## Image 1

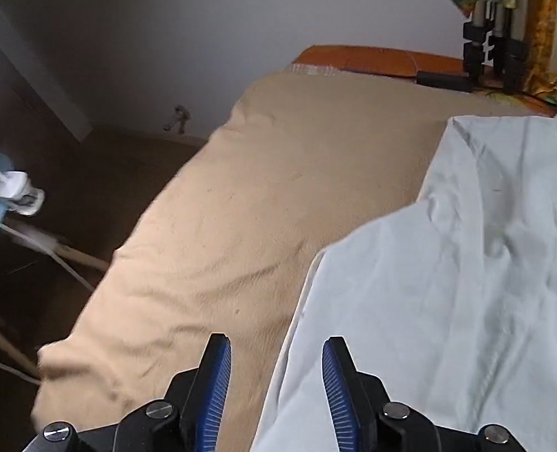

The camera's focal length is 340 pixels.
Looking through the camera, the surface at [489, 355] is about 18cm away.
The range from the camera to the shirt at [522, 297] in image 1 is 19cm.
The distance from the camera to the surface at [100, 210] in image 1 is 105cm.
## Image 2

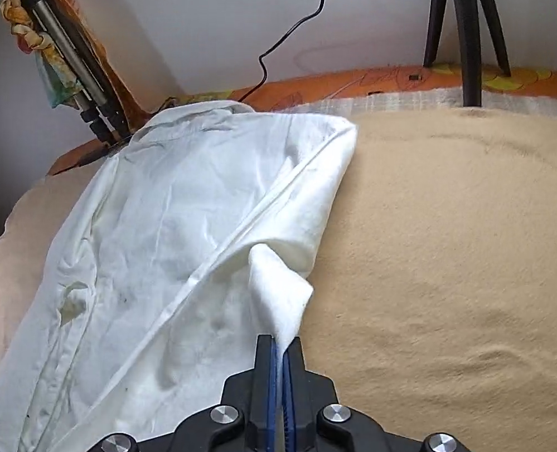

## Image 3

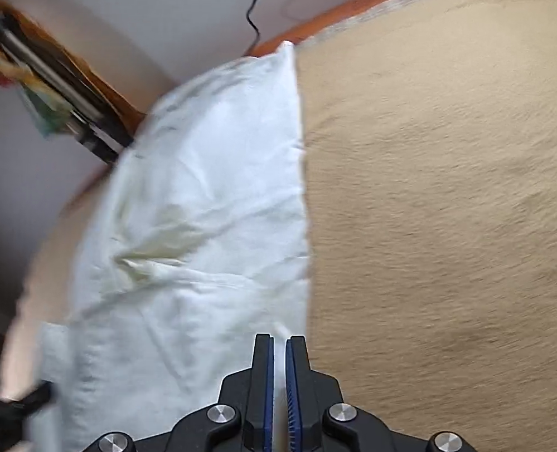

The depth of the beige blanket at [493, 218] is 12cm.
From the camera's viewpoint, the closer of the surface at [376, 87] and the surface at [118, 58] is the surface at [376, 87].
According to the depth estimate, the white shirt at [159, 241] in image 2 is 28cm from the camera.
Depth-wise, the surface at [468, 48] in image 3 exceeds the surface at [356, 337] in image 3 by 5cm.
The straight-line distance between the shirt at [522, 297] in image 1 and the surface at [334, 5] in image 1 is 43cm.
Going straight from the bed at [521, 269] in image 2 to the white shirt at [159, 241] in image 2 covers 27cm.
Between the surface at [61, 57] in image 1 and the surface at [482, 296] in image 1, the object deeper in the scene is the surface at [61, 57] in image 1.
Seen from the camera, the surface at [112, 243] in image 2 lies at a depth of 30cm.
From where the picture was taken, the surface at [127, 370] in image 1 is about 26cm away.
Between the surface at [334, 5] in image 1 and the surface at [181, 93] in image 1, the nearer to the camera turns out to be the surface at [334, 5] in image 1.
